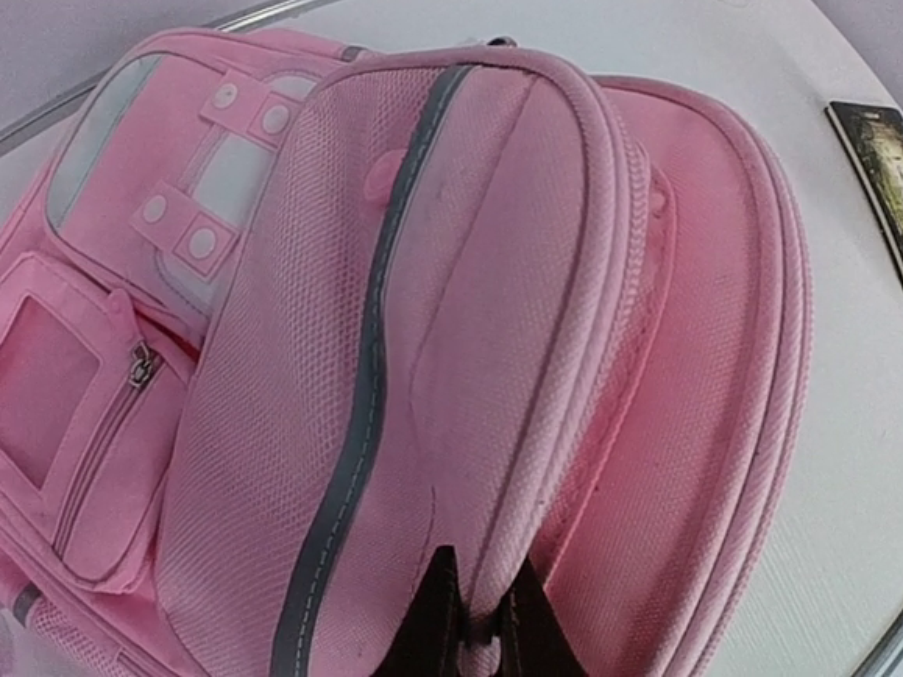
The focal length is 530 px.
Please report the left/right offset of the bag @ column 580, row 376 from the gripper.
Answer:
Right 0.015 meters
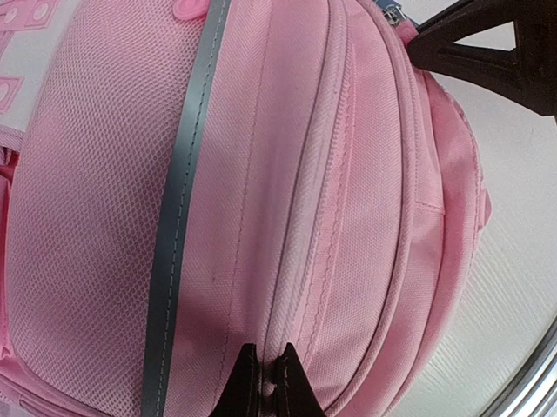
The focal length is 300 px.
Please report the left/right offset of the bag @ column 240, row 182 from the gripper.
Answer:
Left 0.012 meters
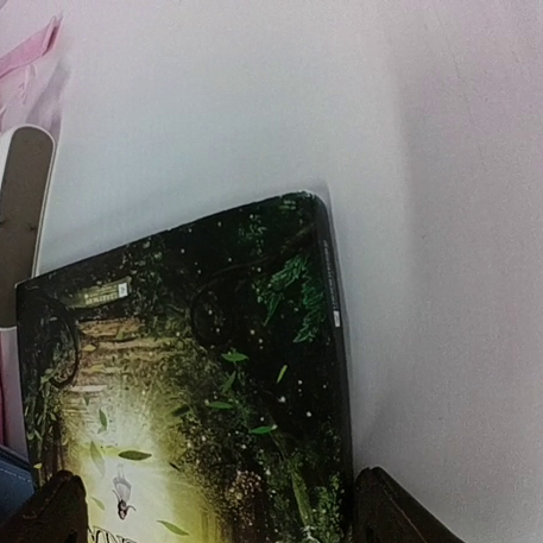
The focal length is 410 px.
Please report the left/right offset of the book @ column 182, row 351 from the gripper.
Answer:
Left 0.014 meters
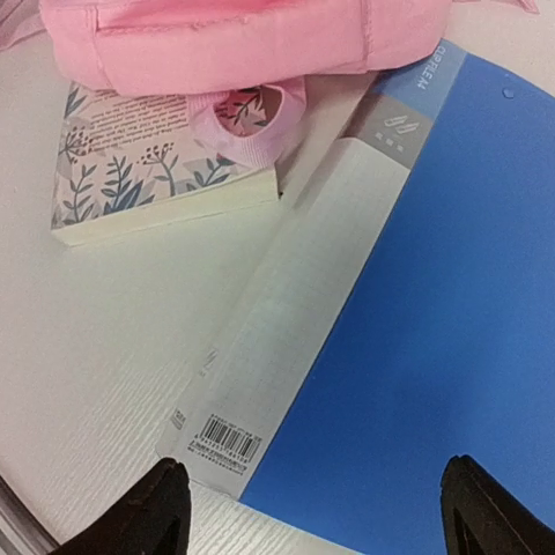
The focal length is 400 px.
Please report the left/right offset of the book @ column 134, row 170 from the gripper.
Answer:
Left 0.101 meters
